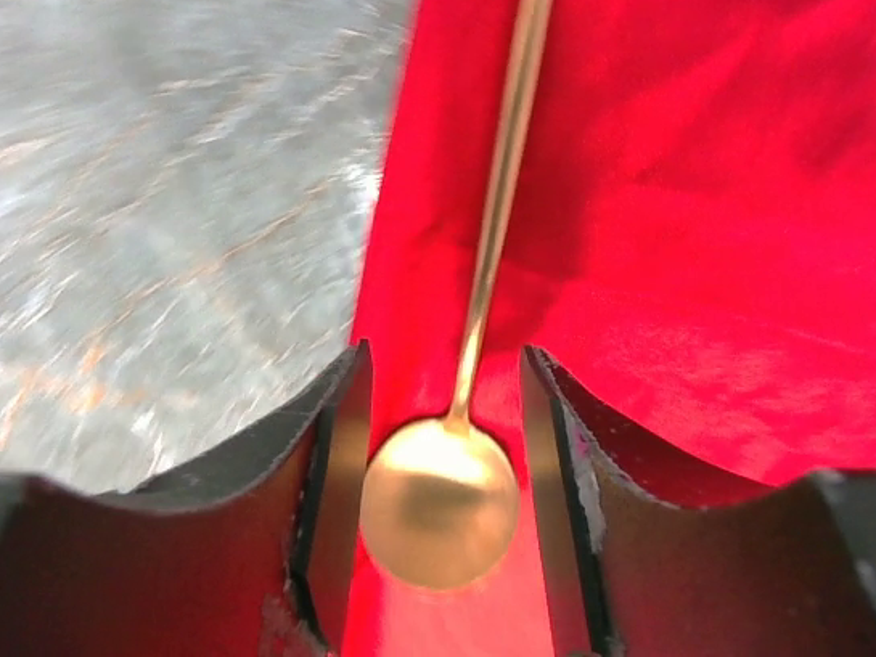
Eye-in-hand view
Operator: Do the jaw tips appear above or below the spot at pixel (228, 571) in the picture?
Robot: Above.
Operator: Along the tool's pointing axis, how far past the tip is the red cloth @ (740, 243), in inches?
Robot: 1.2 in.
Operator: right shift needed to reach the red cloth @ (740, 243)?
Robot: Yep.
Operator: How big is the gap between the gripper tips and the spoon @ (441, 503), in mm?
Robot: 62 mm.
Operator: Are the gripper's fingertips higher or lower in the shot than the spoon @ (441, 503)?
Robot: Higher.
